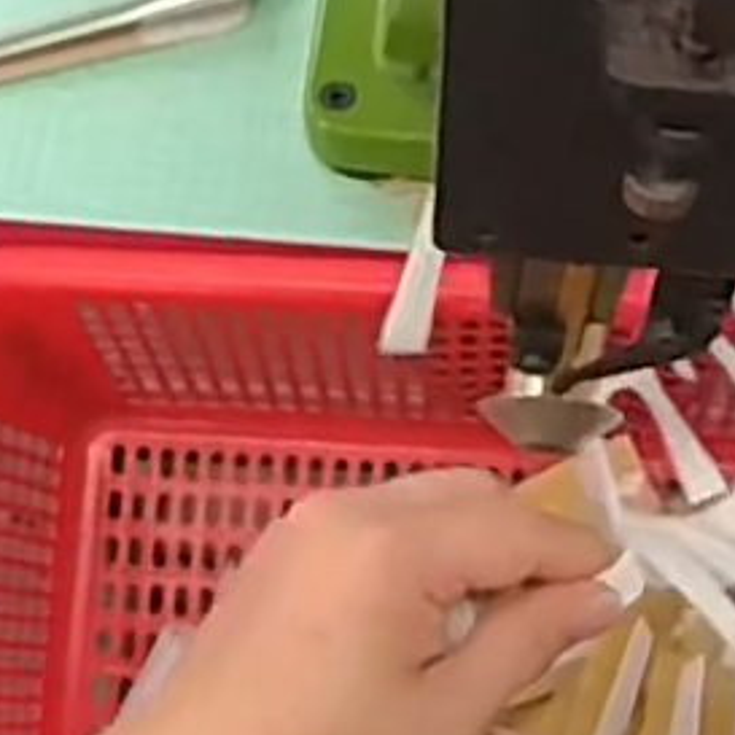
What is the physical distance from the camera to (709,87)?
22.5cm

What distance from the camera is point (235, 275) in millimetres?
593

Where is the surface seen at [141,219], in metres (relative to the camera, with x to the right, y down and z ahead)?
(-0.085, -0.055, 0.580)

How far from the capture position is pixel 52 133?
0.595 metres

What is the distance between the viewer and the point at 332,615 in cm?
34.5

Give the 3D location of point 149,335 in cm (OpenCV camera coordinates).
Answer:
(-15.6, -2.2, 109.8)

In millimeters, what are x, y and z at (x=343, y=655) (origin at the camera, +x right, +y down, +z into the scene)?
(-6, 66, 344)

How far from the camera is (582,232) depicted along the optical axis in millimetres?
288

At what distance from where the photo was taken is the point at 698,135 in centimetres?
23.5

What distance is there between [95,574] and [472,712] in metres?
0.337

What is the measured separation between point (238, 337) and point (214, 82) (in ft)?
1.586

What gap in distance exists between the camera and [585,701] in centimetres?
61.0

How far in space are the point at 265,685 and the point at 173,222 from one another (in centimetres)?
26.9

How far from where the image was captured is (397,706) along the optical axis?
0.345 metres

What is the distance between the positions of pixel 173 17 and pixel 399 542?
328 millimetres

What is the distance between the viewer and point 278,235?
578 mm
